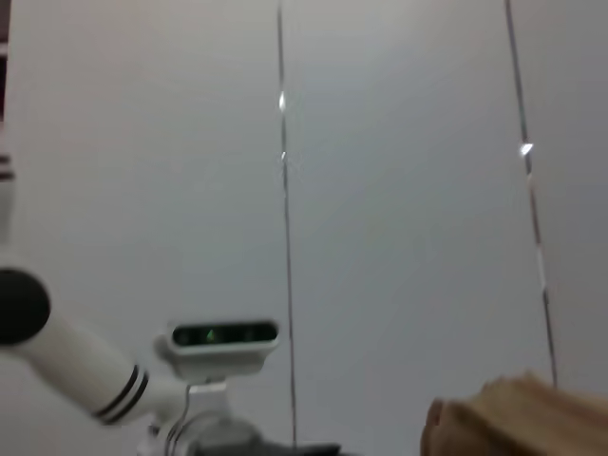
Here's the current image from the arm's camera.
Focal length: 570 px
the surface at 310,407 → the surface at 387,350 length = 13.7 cm
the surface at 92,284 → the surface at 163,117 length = 25.9 cm
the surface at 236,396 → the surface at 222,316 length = 11.0 cm
